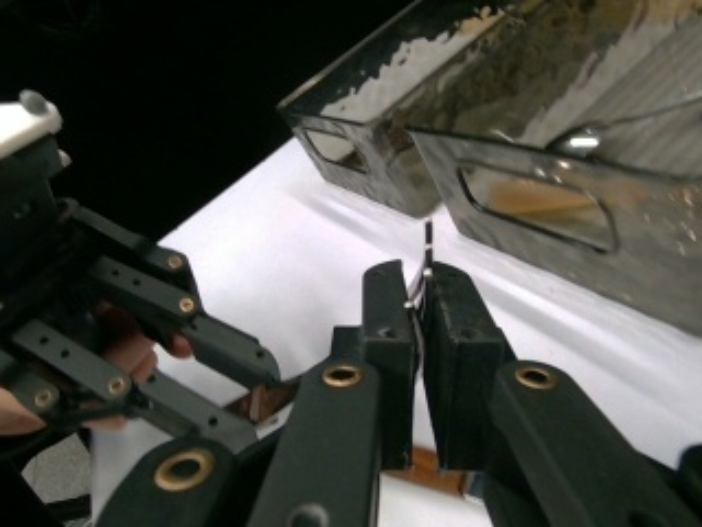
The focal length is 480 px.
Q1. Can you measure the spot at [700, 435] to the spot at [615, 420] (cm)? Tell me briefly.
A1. About 2.5 centimetres apart.

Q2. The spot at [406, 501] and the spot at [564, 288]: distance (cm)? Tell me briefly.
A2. About 11.7 centimetres.

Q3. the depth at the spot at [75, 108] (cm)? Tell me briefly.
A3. 88.3 centimetres, roughly.

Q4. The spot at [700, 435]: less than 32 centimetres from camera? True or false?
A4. True

